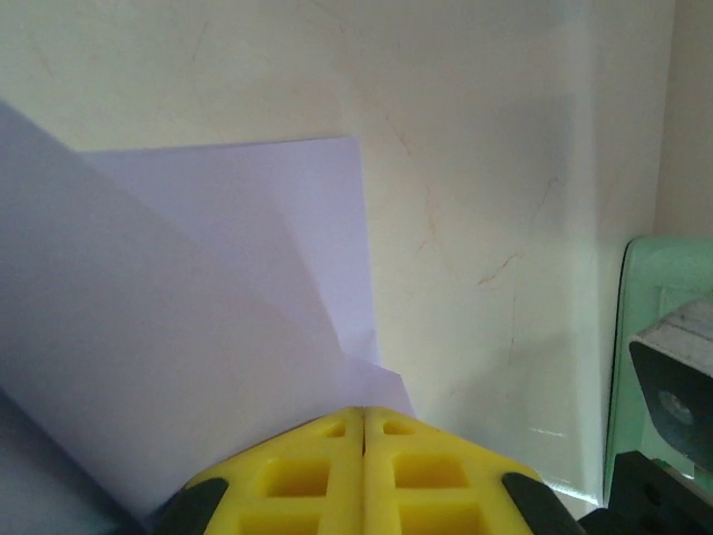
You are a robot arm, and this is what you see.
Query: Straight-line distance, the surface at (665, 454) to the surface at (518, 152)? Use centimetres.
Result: Approximately 31 centimetres.
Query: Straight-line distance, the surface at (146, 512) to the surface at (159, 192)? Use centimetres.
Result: Approximately 5 centimetres.
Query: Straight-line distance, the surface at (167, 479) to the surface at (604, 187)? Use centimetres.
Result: Approximately 31 centimetres.
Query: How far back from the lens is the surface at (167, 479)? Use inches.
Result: Approximately 3 inches.
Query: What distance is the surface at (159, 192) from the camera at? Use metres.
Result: Approximately 0.06 metres.
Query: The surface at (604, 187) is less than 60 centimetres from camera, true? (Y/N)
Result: Y.
